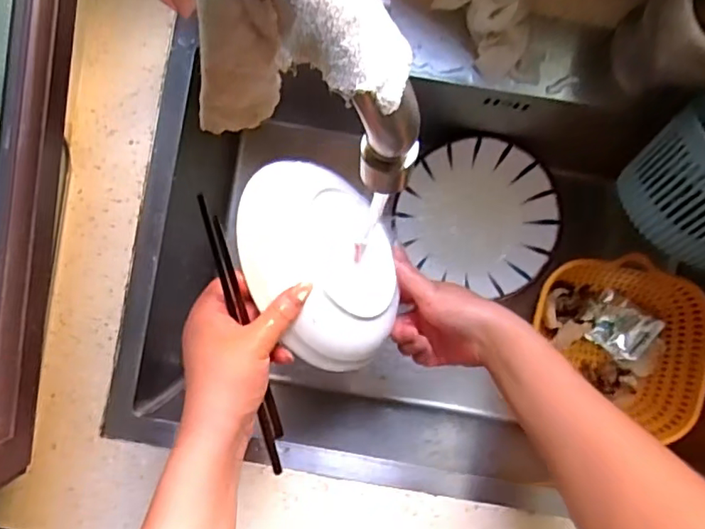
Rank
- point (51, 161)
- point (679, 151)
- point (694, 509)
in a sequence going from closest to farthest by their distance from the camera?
point (51, 161) → point (694, 509) → point (679, 151)

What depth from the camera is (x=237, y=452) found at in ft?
1.279

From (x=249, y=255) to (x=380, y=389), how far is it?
347 mm

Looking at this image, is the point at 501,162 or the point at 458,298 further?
the point at 501,162

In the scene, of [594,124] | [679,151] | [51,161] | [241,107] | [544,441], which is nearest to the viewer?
[241,107]

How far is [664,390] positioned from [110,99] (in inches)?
27.07

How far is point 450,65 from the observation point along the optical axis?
0.533 meters

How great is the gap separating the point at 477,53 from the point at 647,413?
0.472m

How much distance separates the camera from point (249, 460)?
1.710 ft

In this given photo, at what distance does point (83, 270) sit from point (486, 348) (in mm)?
370

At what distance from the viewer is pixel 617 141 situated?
0.620 m

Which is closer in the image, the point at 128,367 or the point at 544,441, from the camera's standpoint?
the point at 544,441

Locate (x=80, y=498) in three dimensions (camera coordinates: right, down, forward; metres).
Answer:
(-0.246, 0.211, 0.503)

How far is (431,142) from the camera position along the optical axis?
2.162ft

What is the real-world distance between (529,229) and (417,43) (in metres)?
0.269

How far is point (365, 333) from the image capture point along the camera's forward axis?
49.6 cm

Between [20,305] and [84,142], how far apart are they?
0.845 feet

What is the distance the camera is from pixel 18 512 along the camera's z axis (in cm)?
49.6

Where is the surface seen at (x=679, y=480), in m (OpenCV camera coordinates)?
(0.205, 0.136, 0.370)

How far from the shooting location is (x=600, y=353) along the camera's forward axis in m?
0.724

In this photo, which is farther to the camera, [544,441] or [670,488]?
[544,441]

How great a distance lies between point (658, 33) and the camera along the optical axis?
1.484 feet

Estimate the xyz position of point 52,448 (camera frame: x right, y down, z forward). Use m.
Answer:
(-0.272, 0.167, 0.503)
